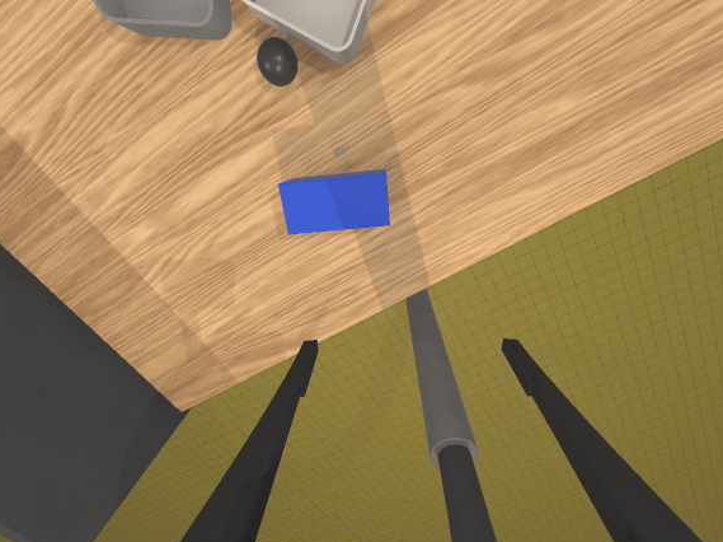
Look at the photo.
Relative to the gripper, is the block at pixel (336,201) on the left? Yes
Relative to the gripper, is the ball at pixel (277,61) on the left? Yes
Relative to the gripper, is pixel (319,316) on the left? Yes
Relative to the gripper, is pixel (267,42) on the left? Yes
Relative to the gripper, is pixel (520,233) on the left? No
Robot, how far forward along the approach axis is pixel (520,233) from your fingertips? 0.332 m
